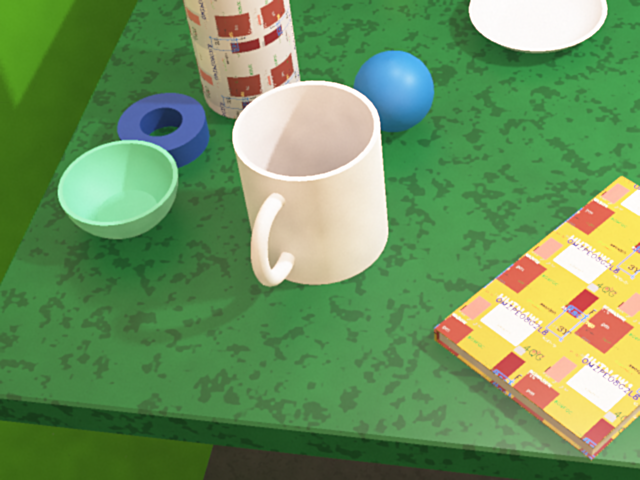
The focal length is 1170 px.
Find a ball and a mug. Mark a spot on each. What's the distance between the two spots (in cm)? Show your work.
Ball: pixel (396, 89), depth ≈ 80.8 cm
Mug: pixel (317, 209), depth ≈ 70.7 cm
Gap in the image plane ≈ 10.2 cm
Depth gap = 80.8 − 70.7 = 10.1 cm
Distance = √(gap in the image plane² + depth gap²) = √(10.2² + 10.1²) = 14.4 cm
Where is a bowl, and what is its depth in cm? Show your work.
Pixel: (119, 188)
Opposite edges: (58, 189), (176, 189)
Size in pixels = 176 − 58 = 118 px
Actual size ≈ 8.2 cm
Distance from the camera = focal length × actual size ÷ size in pixels = 1170 × 8.2 ÷ 118 = 81.3 cm
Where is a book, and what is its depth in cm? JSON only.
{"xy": [565, 324], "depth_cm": 70.0}
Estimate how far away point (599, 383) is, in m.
0.669
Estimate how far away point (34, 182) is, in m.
1.092
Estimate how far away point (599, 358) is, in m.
0.681
